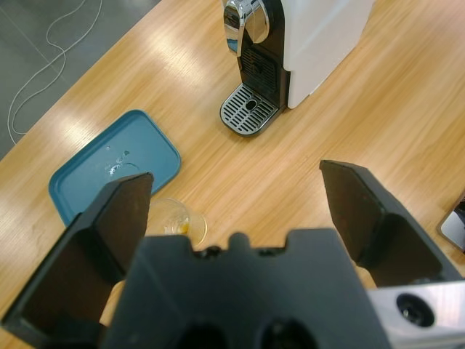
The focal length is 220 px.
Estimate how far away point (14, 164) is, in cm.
44.7
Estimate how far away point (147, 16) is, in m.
0.48
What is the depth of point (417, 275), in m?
0.06
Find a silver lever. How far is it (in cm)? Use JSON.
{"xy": [248, 14], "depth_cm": 21.3}
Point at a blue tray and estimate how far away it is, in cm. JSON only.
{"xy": [133, 147], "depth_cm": 40.8}
